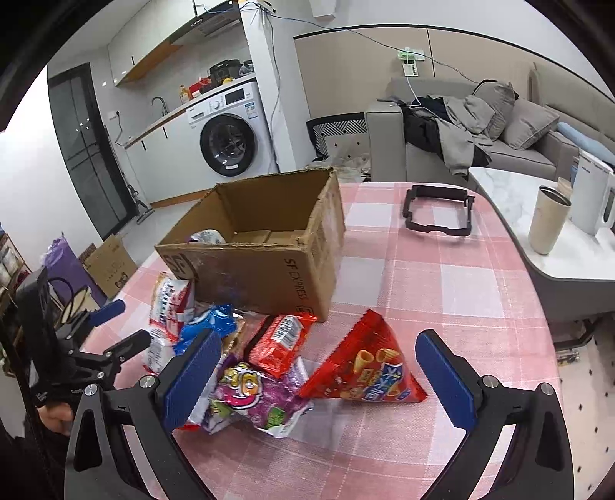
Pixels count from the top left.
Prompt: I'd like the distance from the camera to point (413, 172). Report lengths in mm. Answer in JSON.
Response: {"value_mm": 1195}

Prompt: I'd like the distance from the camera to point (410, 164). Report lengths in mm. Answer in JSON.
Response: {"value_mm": 1168}

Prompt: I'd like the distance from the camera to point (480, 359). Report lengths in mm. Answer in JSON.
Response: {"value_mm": 175}

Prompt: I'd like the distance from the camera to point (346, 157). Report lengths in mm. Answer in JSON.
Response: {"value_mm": 2039}

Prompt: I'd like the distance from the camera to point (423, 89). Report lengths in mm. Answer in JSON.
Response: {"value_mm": 1343}

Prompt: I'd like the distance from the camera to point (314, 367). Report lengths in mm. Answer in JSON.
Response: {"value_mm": 211}

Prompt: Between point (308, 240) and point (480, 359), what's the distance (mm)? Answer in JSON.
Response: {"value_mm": 198}

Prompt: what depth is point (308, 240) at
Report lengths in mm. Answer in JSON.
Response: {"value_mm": 186}

